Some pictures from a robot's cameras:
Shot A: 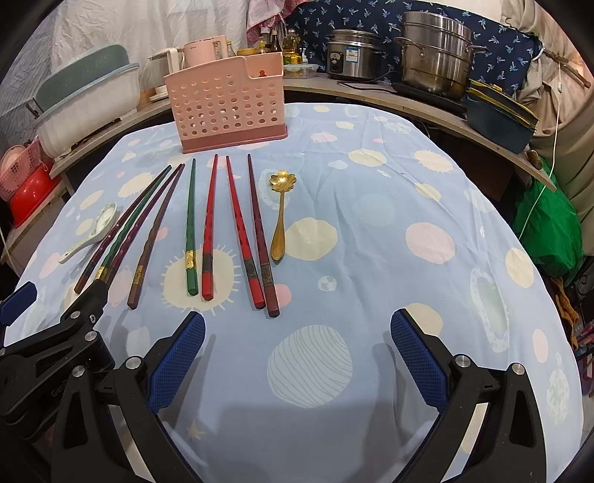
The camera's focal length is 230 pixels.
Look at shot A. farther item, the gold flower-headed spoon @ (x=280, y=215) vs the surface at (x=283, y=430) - the gold flower-headed spoon @ (x=280, y=215)
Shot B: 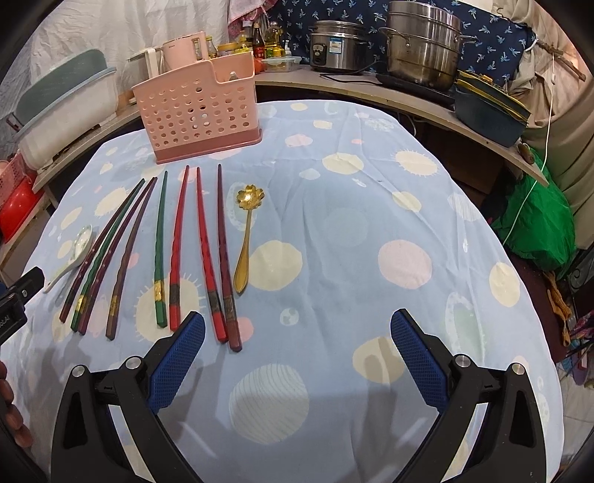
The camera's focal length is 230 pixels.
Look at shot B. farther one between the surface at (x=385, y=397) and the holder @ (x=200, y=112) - the holder @ (x=200, y=112)
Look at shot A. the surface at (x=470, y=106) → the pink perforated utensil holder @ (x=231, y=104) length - 61 cm
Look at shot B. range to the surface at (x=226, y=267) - 18 cm
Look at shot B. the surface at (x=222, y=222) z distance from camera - 21 cm
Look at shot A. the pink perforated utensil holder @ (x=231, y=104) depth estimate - 28 cm
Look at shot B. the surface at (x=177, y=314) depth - 15 cm
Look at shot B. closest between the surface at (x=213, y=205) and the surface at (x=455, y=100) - the surface at (x=213, y=205)
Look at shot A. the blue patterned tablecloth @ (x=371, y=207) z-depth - 21 cm
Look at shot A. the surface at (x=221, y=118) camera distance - 30 cm
